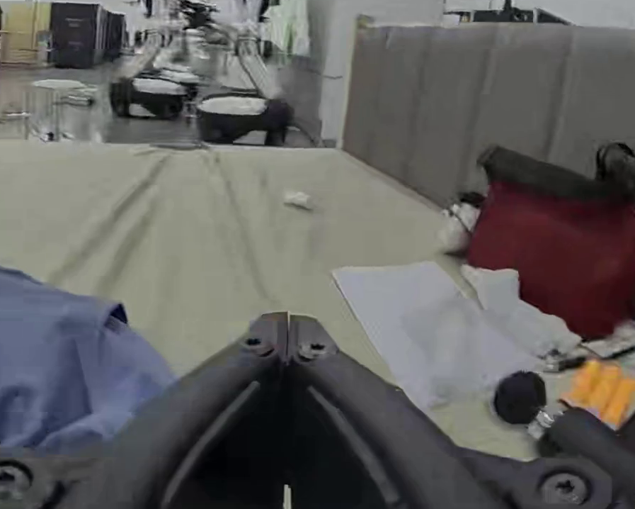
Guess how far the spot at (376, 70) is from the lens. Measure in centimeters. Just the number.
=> 86.9
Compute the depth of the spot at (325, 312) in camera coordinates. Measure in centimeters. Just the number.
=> 42.0
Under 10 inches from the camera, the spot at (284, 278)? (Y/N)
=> N
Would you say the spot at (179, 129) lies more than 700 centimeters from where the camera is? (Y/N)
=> N
